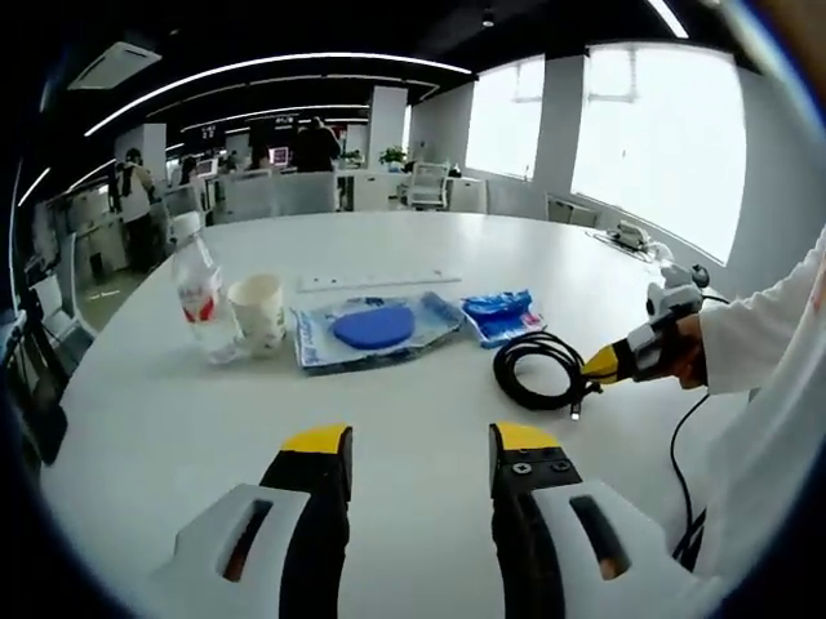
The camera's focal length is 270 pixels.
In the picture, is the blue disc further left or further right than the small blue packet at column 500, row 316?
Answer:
Left
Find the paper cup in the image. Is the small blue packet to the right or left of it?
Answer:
Right
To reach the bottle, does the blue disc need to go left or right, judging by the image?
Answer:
Left
